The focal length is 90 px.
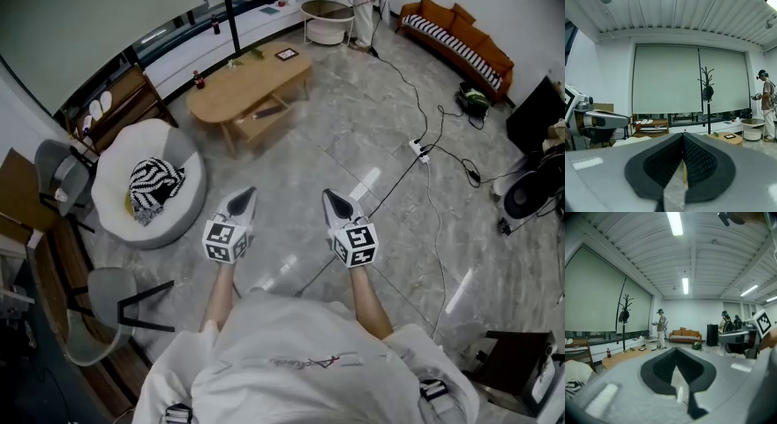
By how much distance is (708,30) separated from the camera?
170.3 cm

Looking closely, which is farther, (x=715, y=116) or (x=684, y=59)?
(x=715, y=116)

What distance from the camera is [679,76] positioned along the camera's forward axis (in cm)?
213.1

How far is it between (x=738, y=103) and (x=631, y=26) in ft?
12.016

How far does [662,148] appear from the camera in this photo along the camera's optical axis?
0.271ft

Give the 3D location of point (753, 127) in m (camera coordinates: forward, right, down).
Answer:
(1.876, 2.164, 0.689)

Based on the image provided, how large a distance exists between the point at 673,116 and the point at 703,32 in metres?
2.432

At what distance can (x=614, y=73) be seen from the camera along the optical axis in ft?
6.193

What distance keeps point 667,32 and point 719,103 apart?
2288 mm

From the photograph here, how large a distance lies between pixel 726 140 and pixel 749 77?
2380mm

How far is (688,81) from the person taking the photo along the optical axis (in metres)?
2.146

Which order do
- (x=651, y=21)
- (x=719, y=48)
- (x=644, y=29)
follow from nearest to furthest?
1. (x=651, y=21)
2. (x=644, y=29)
3. (x=719, y=48)

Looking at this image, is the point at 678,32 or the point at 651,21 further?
the point at 678,32

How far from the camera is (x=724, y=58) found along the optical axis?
6.944ft

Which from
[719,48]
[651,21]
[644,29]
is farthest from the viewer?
[719,48]

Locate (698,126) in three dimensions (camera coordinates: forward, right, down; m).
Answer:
(2.201, 0.663, 0.529)

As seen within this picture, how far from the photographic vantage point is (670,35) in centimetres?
179.3

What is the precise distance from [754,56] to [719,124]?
2.548 meters

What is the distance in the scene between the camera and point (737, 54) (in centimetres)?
211.8

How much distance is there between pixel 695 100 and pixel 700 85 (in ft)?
1.380

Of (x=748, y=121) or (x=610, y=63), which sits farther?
(x=610, y=63)

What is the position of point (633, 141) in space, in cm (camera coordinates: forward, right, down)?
(145.2, -61.0, 57.9)

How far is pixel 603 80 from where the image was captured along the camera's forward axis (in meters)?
1.895
